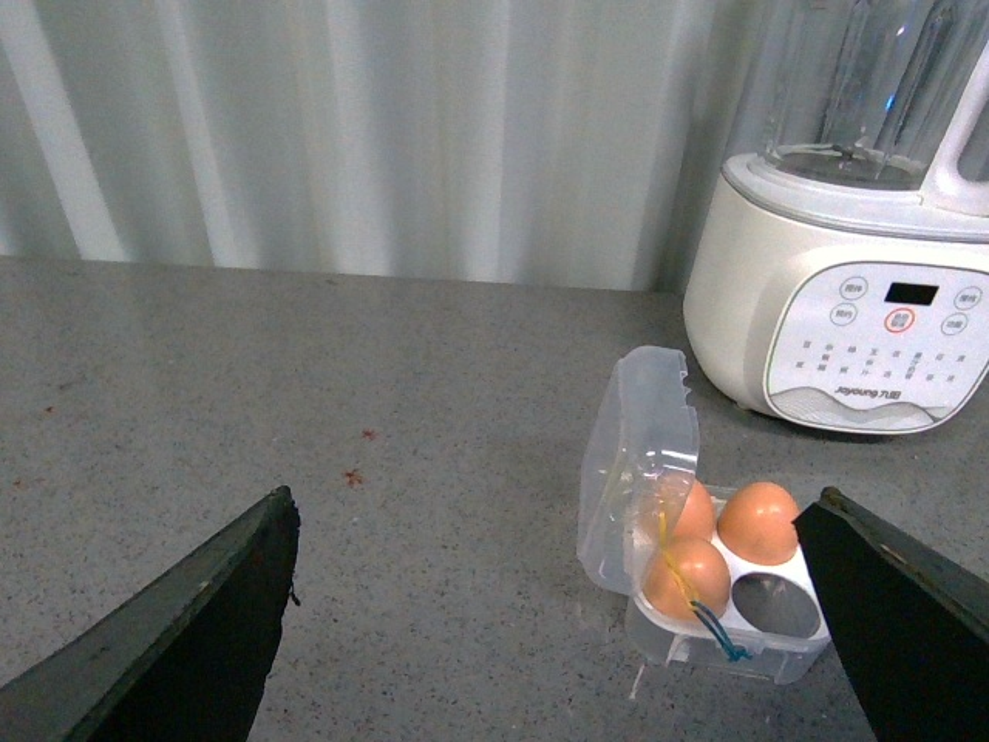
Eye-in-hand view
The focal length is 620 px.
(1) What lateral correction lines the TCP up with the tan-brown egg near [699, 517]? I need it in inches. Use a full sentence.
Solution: For the fingers to line up with the tan-brown egg near [699, 517], the hand should shift 4.0 in right.
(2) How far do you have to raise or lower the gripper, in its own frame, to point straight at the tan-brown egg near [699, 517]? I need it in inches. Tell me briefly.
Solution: The gripper should go 6.2 in down.
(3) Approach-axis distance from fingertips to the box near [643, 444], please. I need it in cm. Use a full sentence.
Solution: In the pointing direction, the distance still to close between the jaws and the box near [643, 444] is 12.2 cm.
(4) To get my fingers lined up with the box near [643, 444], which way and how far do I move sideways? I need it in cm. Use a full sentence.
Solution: Lining my fingers up with the box near [643, 444] takes a sideways move of 5.1 cm right.
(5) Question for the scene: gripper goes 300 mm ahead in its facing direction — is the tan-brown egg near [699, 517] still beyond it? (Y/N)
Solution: N
